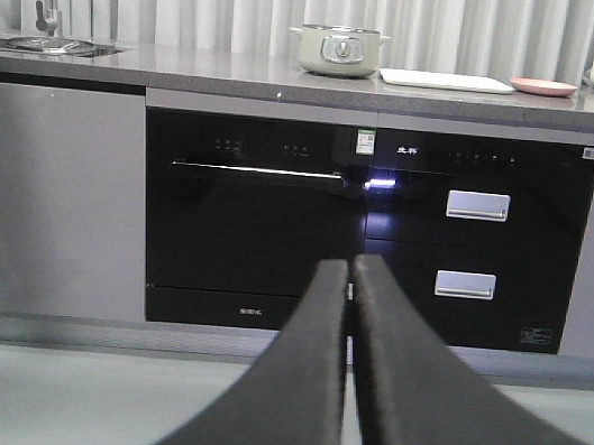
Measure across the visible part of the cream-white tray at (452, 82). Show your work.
Real size ~ 39.8 cm
Opposite edges: (379, 76), (511, 87)
Apparent size = sqrt((511 - 379)**2 + (87 - 76)**2) = 132 px
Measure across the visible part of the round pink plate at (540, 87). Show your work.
Real size ~ 17.8 cm
Opposite edges: (512, 83), (574, 92)
Apparent size = sqrt((574 - 512)**2 + (92 - 83)**2) = 63 px
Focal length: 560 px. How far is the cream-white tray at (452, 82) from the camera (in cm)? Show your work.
Depth = focal length * real size / apparent size = 560 * 39.8 / 132 = 168.8 cm
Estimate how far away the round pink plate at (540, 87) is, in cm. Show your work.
Depth = focal length * real size / apparent size = 560 * 17.8 / 63 = 158.2 cm
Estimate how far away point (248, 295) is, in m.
1.564
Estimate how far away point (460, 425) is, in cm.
6.1
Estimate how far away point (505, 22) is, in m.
2.018
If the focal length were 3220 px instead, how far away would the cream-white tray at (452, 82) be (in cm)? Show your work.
Depth = focal length * real size / apparent size = 3220 * 39.8 / 132 = 970.9 cm
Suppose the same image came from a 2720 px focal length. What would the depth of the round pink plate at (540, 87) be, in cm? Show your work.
Depth = focal length * real size / apparent size = 2720 * 17.8 / 63 = 768.5 cm
